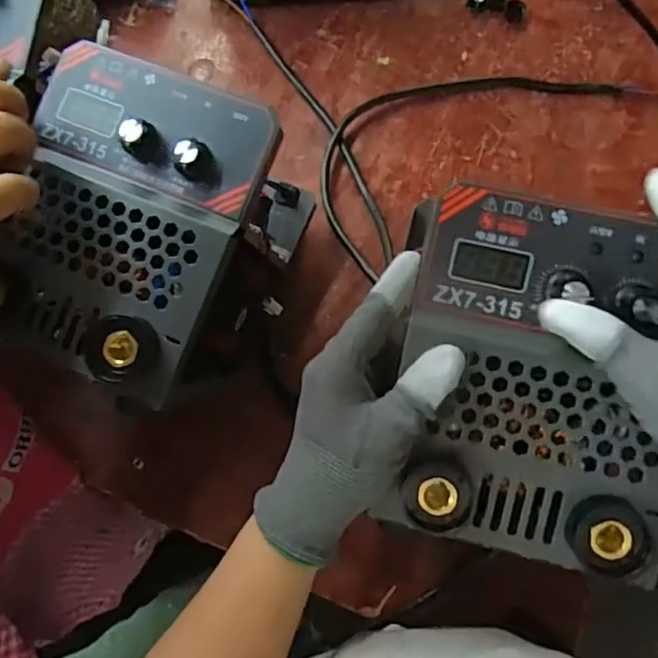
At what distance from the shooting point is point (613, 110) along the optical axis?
650 millimetres

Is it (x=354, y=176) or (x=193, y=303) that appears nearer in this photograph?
(x=193, y=303)

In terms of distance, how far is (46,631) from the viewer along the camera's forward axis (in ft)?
1.994

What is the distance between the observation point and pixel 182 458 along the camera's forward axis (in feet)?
1.790

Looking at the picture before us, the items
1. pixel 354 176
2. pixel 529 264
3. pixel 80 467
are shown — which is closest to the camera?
pixel 529 264

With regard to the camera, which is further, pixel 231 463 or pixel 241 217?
pixel 231 463

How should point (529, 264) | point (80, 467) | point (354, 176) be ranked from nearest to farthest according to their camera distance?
point (529, 264), point (80, 467), point (354, 176)

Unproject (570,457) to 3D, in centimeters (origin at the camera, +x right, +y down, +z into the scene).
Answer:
(12.5, 6.6, 34.1)

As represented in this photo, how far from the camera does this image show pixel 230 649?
1.060 feet

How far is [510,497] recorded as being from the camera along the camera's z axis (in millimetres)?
346

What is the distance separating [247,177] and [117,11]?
44.8 centimetres

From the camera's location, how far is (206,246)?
34.7 centimetres

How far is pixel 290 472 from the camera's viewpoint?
338mm

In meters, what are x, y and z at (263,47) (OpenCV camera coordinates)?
(-0.072, -0.309, 0.645)

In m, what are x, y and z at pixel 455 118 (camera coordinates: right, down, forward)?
(0.132, -0.223, 0.641)

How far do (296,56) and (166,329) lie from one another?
0.431 meters

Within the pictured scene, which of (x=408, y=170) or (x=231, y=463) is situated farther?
(x=408, y=170)

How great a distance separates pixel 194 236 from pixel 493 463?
207 millimetres

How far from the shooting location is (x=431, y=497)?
0.339 m

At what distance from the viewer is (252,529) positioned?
34.2 cm

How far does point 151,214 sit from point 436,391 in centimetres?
18.9

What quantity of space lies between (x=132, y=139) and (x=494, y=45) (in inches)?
19.07

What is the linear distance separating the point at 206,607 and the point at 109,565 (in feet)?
1.283
